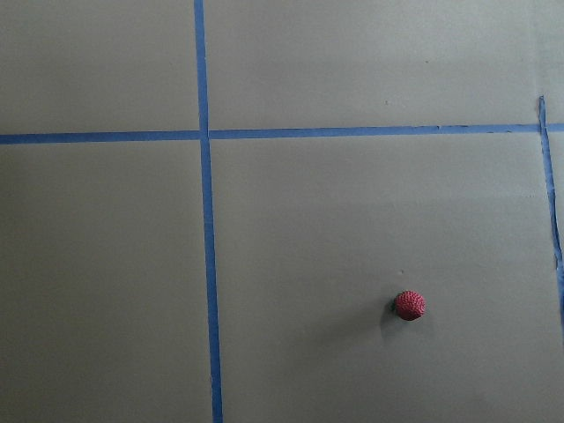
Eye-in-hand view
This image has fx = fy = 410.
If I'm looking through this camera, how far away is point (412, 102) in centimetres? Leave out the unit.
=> 47.0
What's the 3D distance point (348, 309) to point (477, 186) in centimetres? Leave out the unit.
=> 20.7
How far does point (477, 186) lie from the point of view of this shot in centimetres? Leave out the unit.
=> 47.1
